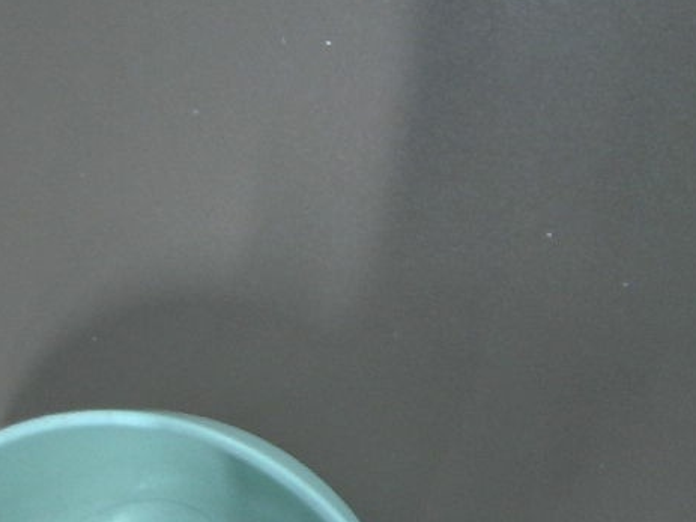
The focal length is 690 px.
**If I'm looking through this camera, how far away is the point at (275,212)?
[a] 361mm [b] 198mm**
[b] 198mm

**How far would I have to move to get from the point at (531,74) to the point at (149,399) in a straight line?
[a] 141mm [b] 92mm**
[a] 141mm

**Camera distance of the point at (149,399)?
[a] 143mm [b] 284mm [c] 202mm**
[c] 202mm

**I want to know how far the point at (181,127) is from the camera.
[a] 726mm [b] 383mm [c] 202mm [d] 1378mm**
[c] 202mm

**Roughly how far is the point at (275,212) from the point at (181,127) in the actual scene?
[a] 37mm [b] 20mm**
[a] 37mm

